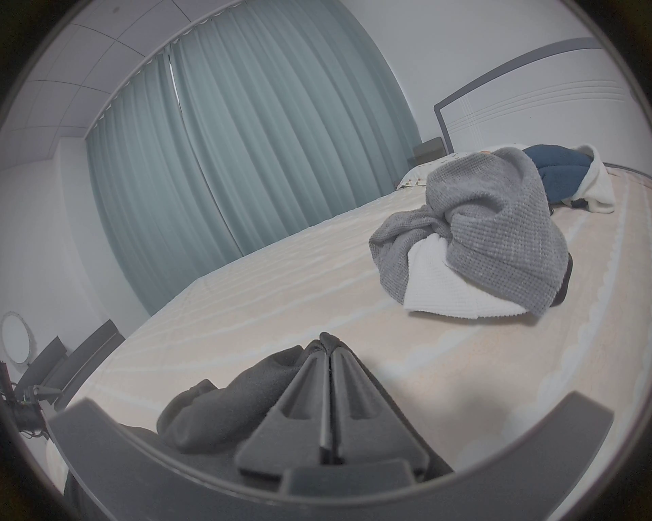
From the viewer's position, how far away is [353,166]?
1.199 meters

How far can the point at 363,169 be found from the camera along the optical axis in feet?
3.978

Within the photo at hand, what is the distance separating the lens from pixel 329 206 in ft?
4.160

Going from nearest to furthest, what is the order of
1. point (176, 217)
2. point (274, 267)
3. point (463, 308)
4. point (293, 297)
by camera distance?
point (463, 308)
point (293, 297)
point (274, 267)
point (176, 217)

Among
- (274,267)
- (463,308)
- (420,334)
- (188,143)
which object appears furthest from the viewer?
(188,143)

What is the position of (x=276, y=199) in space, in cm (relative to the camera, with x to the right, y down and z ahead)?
(-35.3, -44.0, 120.6)

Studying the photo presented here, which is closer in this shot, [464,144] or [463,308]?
[463,308]

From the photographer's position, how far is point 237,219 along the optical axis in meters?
1.232

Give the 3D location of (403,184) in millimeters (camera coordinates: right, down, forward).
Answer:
(462, -454, 949)

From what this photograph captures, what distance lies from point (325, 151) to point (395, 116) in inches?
26.55

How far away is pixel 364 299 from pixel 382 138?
143.9 centimetres

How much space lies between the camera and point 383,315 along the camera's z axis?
17.1 centimetres

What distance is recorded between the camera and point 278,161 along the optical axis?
113.2 cm

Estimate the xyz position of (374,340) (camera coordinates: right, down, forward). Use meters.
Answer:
(0.044, 0.072, 0.148)

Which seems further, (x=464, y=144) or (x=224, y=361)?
(x=464, y=144)

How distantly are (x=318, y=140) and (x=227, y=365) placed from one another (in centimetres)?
136.3

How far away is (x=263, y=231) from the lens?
126.9cm

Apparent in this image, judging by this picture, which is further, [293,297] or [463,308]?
[293,297]

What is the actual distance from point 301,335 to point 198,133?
1.663 m

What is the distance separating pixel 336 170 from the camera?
1.191 m

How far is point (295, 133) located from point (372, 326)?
136.8 centimetres

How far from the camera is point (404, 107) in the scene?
1.047 meters
